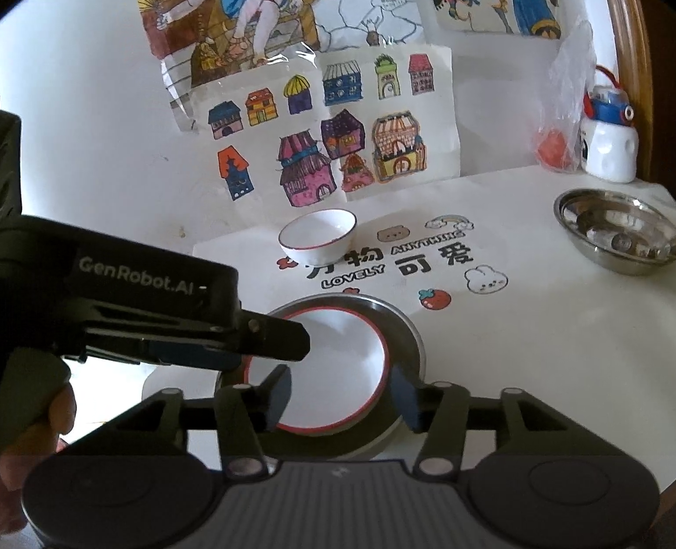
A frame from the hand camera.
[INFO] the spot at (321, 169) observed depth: 465 mm
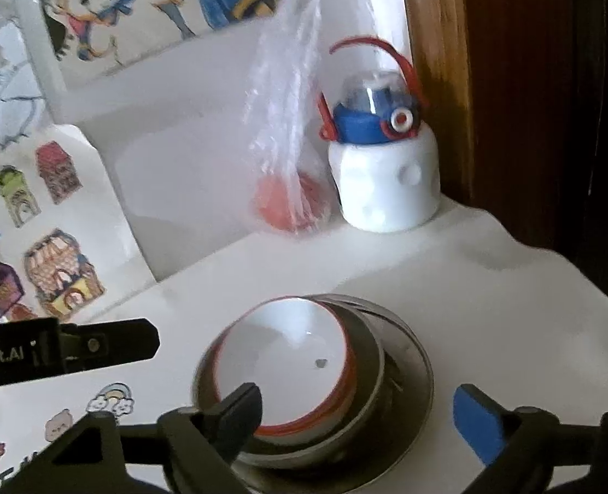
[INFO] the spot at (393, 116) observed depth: 341 mm
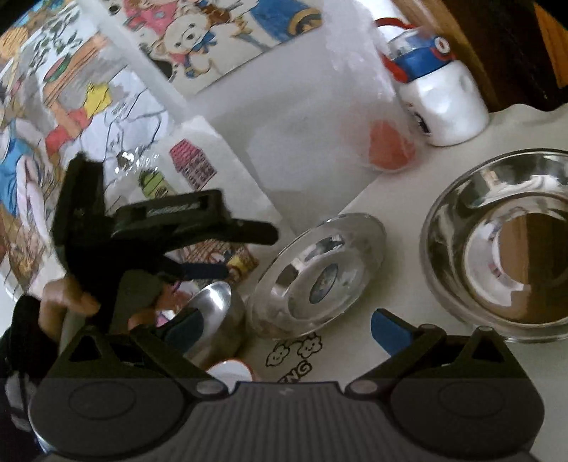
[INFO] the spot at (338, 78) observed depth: 319 mm
